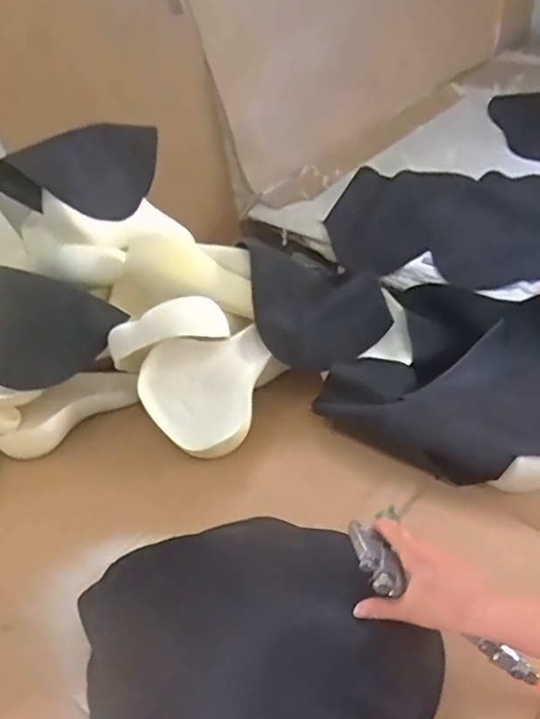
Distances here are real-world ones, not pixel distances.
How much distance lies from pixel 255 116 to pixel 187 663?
1267 mm

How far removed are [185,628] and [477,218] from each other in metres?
0.903

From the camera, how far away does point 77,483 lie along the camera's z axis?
864 mm

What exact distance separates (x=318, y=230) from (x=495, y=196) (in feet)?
1.085

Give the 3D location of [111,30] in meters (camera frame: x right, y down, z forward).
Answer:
(-0.265, -0.522, 1.200)

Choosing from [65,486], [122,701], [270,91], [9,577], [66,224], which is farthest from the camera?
[270,91]

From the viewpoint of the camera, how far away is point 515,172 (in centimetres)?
126.5

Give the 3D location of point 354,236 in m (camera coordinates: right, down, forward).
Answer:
(0.167, -0.207, 1.211)

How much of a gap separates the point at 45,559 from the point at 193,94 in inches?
36.46

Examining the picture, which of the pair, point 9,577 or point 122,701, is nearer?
point 122,701

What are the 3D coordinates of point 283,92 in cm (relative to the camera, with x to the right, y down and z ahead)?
(3.6, -53.7, 147.5)

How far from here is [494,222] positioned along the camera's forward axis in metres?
1.102

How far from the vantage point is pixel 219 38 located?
54.16 inches

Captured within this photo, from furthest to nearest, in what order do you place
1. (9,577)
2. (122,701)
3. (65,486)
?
(65,486) → (9,577) → (122,701)

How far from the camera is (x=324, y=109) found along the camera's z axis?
1.535 metres

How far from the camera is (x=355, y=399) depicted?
0.870 metres

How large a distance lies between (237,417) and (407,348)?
29.3 centimetres

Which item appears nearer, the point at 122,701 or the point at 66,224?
the point at 122,701

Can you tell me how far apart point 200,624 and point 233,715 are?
0.317 feet

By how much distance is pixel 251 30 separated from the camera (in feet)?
4.562

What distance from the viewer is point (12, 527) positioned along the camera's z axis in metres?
0.825

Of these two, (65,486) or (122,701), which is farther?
(65,486)

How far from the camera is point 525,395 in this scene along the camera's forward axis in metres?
0.815
